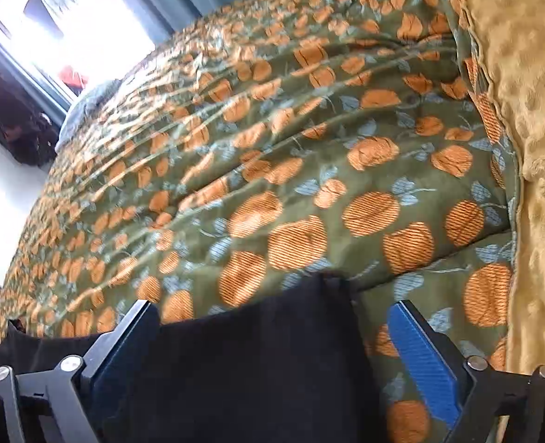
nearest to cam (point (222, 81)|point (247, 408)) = point (247, 408)
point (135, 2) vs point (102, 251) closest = point (102, 251)
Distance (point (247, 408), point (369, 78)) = 322 mm
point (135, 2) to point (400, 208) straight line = 2535 mm
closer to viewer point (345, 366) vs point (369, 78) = point (345, 366)
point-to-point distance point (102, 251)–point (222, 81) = 368 mm
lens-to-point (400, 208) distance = 188 mm
